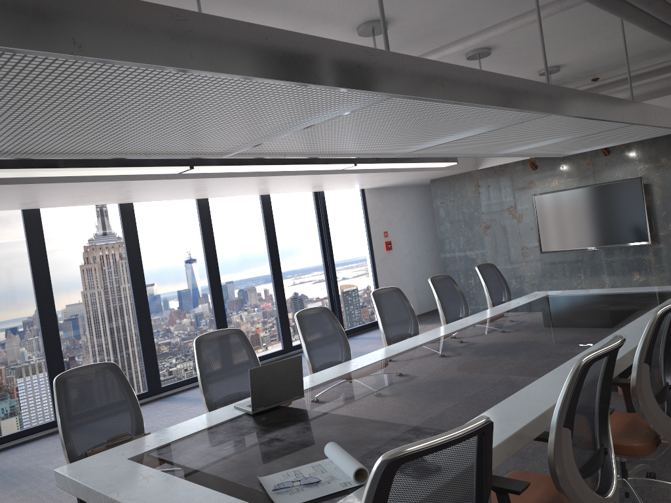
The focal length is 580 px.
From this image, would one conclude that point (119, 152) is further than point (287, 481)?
Yes

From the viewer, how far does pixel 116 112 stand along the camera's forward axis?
7.35 ft

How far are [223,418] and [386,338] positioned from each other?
91.1 inches

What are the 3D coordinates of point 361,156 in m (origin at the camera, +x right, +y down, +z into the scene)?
(0.20, -0.72, 4.39)

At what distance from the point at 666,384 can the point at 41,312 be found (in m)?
6.24

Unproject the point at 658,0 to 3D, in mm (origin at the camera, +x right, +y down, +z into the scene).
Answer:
(1918, -1487, 3446)

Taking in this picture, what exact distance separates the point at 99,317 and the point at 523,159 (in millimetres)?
6741

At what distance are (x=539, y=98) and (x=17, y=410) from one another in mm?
6152

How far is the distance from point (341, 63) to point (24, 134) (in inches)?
51.9

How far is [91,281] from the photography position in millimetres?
7094

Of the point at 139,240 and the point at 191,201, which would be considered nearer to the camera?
the point at 139,240

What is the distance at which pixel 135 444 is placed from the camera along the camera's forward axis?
320 centimetres

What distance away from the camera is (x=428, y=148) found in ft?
15.1

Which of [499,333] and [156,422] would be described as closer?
[499,333]

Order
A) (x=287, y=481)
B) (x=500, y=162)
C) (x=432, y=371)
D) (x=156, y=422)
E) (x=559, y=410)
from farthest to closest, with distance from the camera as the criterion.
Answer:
(x=500, y=162), (x=156, y=422), (x=432, y=371), (x=287, y=481), (x=559, y=410)

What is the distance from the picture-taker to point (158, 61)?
173cm

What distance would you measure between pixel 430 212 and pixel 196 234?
18.2ft

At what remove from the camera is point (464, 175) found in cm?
1016

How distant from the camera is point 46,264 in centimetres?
674

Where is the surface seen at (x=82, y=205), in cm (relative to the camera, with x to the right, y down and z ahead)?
(-297, -54, 682)

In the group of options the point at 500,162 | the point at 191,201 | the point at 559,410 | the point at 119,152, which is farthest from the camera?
the point at 500,162

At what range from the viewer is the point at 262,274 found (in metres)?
8.95

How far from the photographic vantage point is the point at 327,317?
493 centimetres
